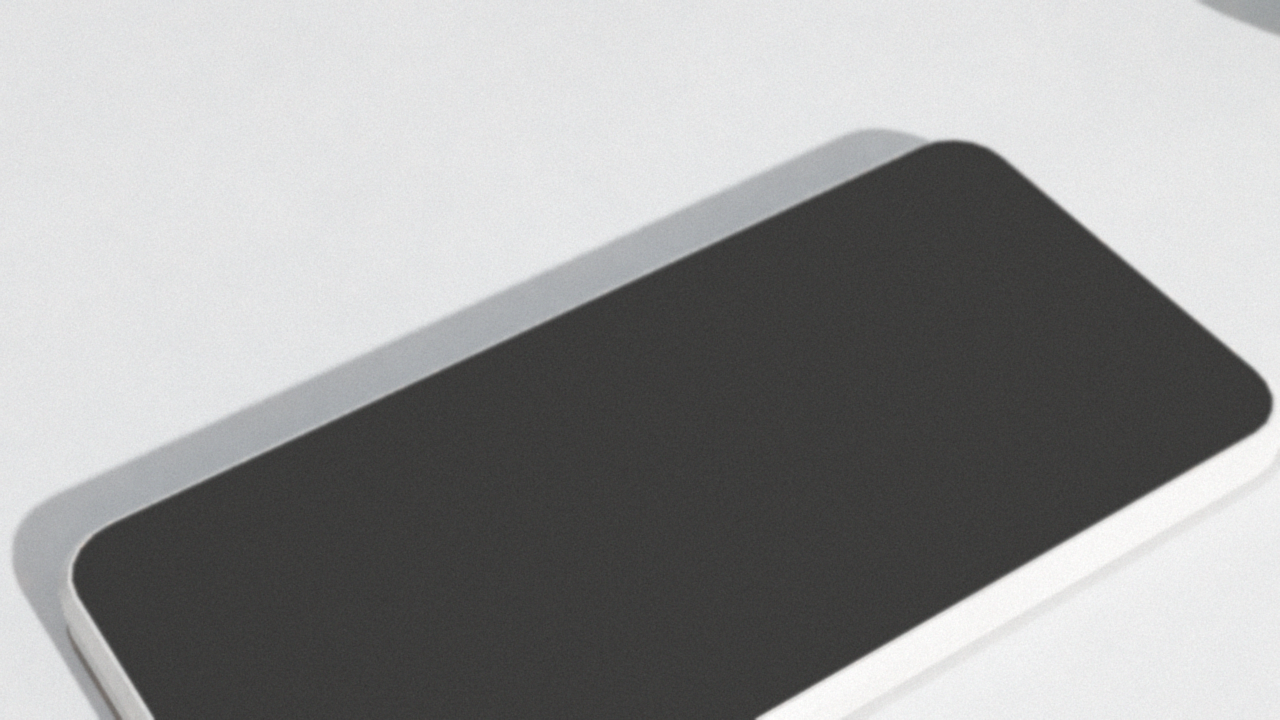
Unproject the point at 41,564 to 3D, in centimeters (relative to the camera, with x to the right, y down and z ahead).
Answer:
(-7.7, 2.6, 28.7)

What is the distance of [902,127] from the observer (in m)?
0.347

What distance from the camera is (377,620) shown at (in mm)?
271

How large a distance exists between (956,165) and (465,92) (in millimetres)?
79

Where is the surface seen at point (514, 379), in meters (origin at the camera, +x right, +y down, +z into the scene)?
(-0.017, 0.003, 0.298)

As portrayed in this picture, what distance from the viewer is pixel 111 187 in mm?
337

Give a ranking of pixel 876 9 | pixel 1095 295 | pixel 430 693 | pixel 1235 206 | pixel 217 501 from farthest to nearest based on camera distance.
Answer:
pixel 876 9, pixel 1235 206, pixel 1095 295, pixel 217 501, pixel 430 693

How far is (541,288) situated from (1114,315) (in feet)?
0.266

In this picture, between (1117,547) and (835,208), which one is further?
(835,208)

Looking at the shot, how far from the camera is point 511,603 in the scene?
273 mm

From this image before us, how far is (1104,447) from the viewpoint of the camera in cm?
29.0

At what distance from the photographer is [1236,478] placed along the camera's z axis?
293 mm

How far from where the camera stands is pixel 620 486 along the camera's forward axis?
0.937 feet

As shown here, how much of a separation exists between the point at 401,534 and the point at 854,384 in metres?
0.064

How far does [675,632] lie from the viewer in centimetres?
26.9

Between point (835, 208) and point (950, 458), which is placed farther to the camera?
point (835, 208)

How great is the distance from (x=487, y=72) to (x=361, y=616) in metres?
0.115
